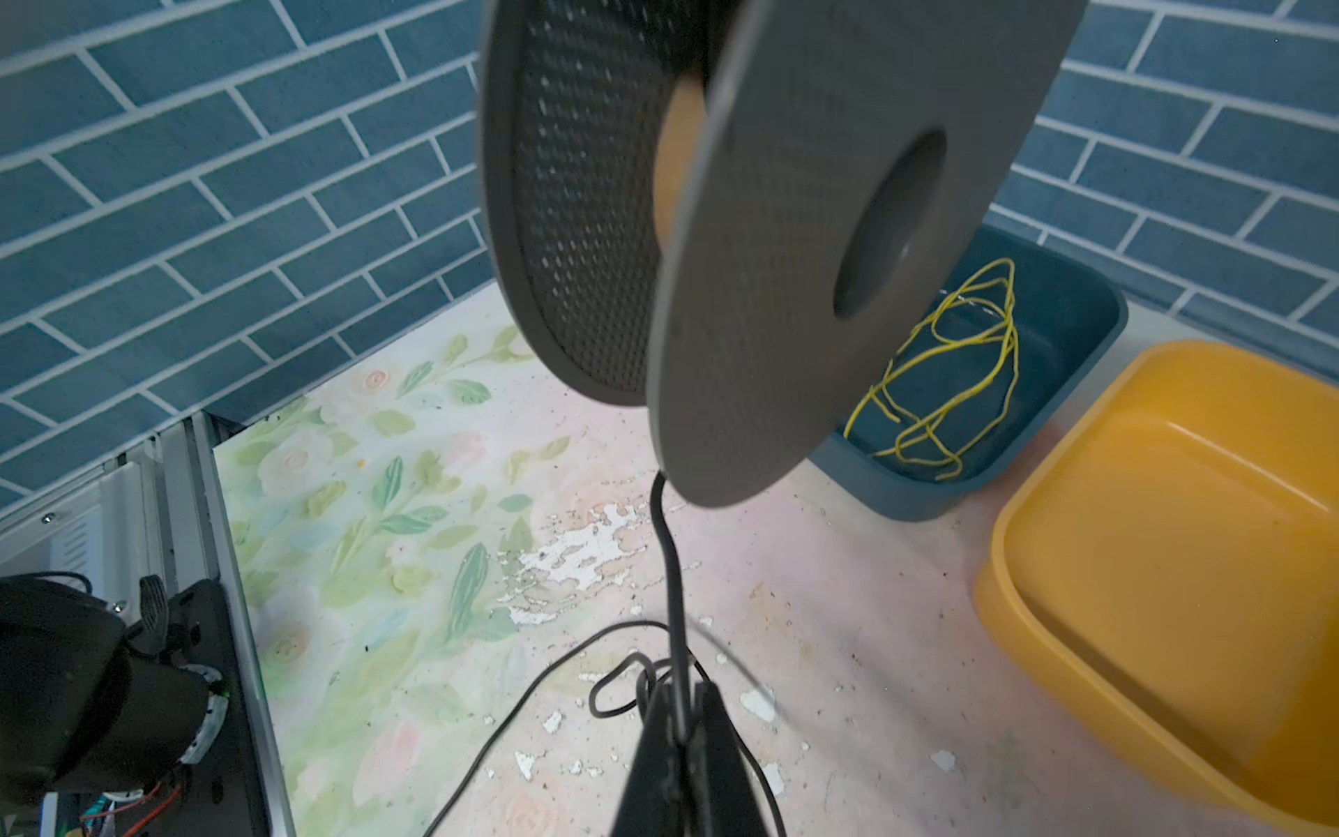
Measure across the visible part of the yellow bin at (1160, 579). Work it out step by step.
Physical size ≈ 23.7 cm
Edge pixels: (1156, 347), (1156, 780)
Size in pixels = 780 - 347 = 433 px
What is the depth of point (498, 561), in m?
0.353
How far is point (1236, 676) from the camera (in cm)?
25.8
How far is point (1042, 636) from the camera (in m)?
0.225
